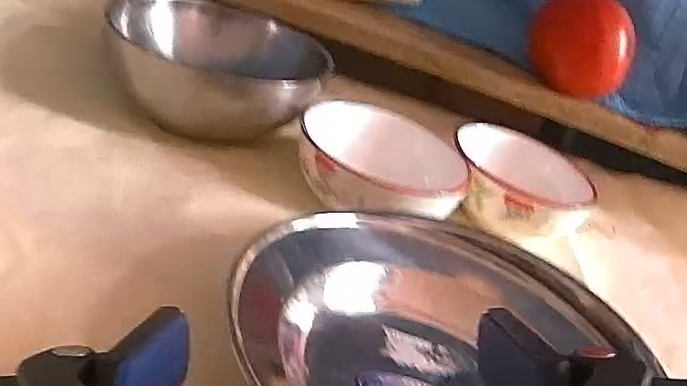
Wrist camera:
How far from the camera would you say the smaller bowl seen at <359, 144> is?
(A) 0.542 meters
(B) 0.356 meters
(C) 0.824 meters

B

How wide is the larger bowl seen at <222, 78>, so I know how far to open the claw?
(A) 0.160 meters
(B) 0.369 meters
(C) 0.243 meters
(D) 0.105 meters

D

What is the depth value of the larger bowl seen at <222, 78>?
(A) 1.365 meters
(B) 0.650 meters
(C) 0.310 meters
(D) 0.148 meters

C

